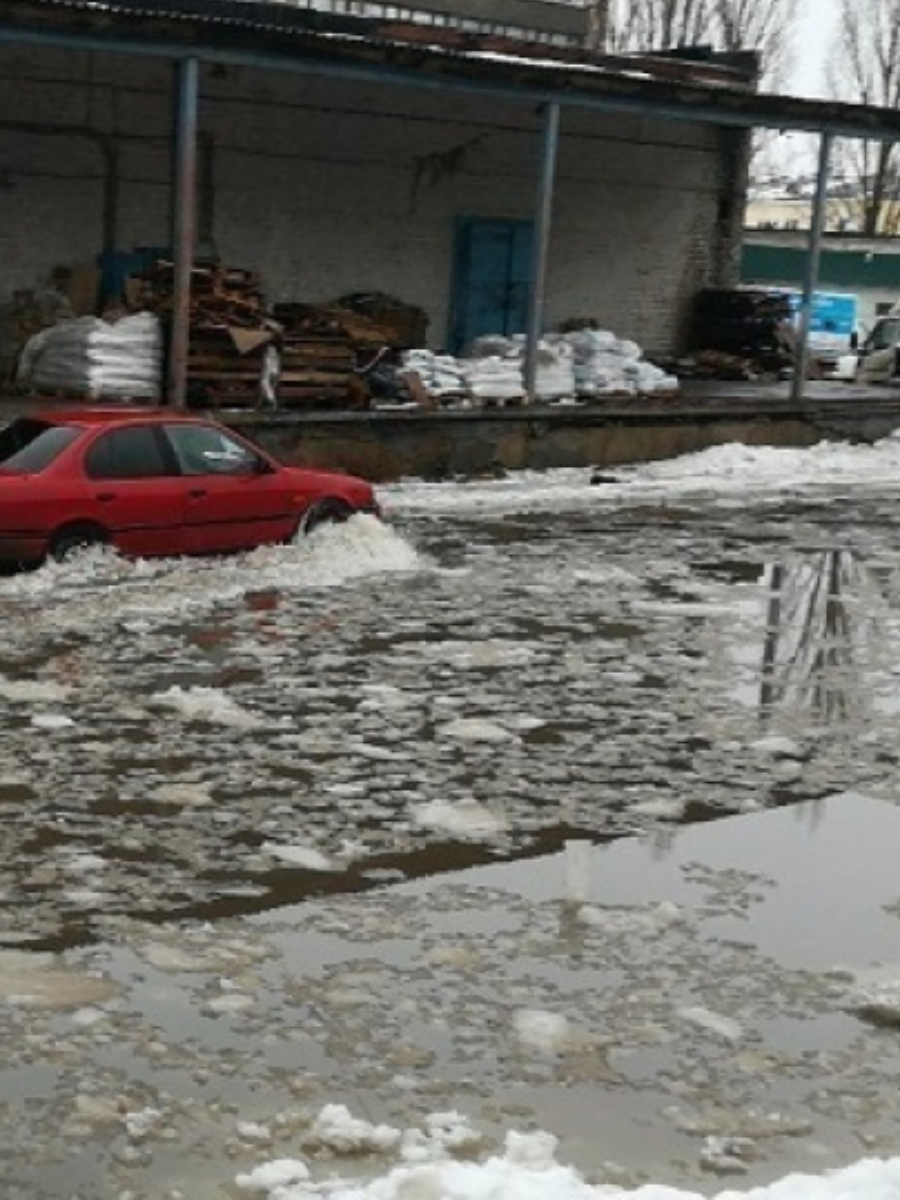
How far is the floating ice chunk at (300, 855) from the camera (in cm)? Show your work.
Opposite edges: (266, 853), (336, 863)
Actual size ≈ 29.6 cm
Size in the image = √((336 - 266)² + (863 - 853)²) = 71 px
Focal length ≈ 1710 px
Depth = focal length · actual size / size in the image = 1710 · 29.6 / 71 = 712.9 cm
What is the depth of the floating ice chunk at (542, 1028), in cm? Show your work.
Opposite edges: (512, 1028), (573, 1028)
Actual size ≈ 19.8 cm
Size in the image = 573 - 512 = 61 px
Depth = focal length · actual size / size in the image = 1710 · 19.8 / 61 = 555.0 cm
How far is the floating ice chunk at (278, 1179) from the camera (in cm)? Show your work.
Opposite edges: (247, 1191), (301, 1161)
Actual size ≈ 16.5 cm
Size in the image = √((301 - 247)² + (1191 - 1161)²) = 62 px
Depth = focal length · actual size / size in the image = 1710 · 16.5 / 62 = 455.1 cm
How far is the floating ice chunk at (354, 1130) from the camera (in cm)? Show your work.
Opposite edges: (314, 1116), (394, 1151)
Actual size ≈ 24.7 cm
Size in the image = √((394 - 314)² + (1151 - 1116)²) = 87 px
Depth = focal length · actual size / size in the image = 1710 · 24.7 / 87 = 485.5 cm
